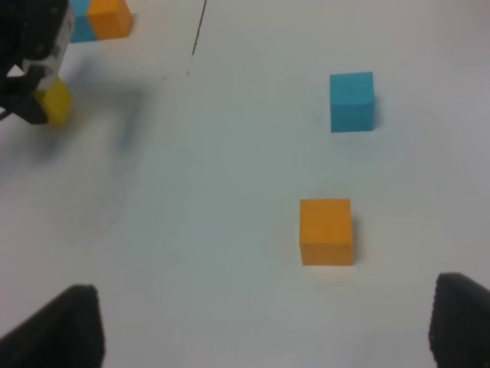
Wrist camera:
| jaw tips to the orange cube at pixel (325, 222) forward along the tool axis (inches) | 8.6 |
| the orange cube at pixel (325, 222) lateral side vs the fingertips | right |
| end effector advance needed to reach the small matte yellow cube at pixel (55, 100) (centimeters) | 38.7 |
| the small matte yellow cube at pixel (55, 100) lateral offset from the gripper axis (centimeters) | 18.7 to the left |
